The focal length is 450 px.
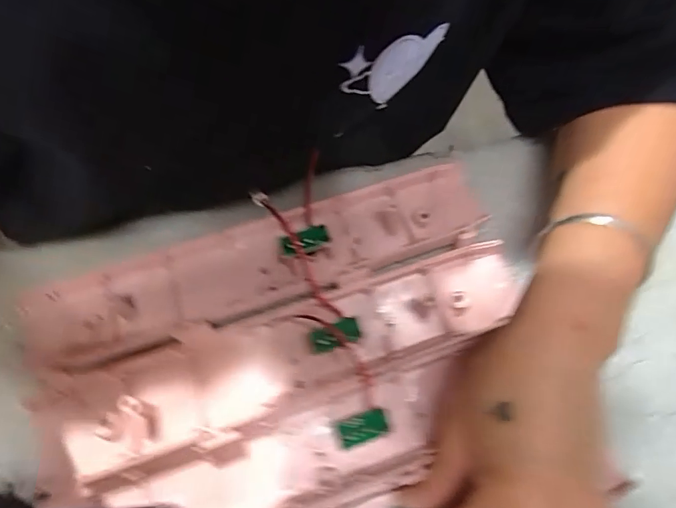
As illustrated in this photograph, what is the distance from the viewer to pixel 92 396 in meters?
0.248

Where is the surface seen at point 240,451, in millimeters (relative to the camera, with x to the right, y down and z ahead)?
(-54, 109, 246)

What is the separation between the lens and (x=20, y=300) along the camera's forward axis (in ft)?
0.879

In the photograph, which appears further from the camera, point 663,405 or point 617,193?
point 663,405

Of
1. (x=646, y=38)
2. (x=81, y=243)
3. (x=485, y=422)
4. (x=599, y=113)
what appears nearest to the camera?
(x=485, y=422)

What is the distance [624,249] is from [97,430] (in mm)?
291

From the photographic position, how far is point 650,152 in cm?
23.6

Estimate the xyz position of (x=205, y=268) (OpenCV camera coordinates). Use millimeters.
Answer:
(-80, 9, 278)

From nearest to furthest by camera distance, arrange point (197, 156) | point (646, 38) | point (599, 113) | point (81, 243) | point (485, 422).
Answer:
point (485, 422) → point (646, 38) → point (599, 113) → point (81, 243) → point (197, 156)

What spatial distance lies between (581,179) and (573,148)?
25 millimetres

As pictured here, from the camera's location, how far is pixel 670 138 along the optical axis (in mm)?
240

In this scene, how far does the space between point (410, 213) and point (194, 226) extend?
0.447ft

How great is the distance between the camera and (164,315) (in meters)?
0.267

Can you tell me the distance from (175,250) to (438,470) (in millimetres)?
196

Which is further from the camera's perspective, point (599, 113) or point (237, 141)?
point (237, 141)

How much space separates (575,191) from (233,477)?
9.56 inches

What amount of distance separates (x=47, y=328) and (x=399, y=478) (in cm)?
21.3

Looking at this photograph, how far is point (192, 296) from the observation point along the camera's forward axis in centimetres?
27.2

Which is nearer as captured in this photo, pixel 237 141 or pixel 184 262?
pixel 184 262

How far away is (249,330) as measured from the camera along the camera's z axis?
0.844ft

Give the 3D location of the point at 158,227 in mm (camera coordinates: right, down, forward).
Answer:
(-113, -16, 293)

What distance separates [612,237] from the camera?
0.736 ft

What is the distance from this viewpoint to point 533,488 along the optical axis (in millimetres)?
155
